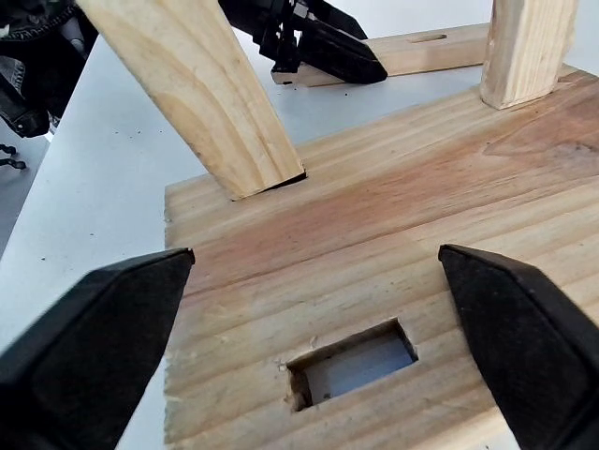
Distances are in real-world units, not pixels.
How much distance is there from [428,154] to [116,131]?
26.9 cm

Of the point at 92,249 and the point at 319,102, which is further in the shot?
the point at 319,102

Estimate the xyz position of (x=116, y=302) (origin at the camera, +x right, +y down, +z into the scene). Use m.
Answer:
(-0.042, 0.014, 0.063)

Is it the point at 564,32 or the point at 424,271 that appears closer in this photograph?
the point at 424,271

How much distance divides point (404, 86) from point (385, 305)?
203 millimetres

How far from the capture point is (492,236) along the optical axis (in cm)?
10.3

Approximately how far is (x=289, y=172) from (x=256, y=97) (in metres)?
0.038

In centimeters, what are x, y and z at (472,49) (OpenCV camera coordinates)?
(13.6, -15.5, 23.2)

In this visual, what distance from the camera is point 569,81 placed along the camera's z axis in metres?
0.170

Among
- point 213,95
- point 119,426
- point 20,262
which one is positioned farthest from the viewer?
point 20,262

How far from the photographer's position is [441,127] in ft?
0.524

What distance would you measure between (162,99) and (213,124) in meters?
0.022

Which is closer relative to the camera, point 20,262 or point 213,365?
point 213,365

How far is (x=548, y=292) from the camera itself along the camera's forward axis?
0.061 m

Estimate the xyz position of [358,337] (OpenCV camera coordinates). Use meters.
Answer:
(0.018, 0.033, 0.097)

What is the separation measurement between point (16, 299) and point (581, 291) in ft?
0.853

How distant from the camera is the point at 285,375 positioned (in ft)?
0.295

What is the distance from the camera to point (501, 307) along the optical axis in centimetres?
6.7

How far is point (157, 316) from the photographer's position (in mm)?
78

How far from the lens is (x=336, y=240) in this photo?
122 millimetres

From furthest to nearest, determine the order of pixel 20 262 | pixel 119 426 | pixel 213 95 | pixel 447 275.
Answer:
pixel 20 262
pixel 213 95
pixel 447 275
pixel 119 426

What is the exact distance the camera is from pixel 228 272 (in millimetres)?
119

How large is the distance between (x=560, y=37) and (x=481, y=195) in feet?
0.366
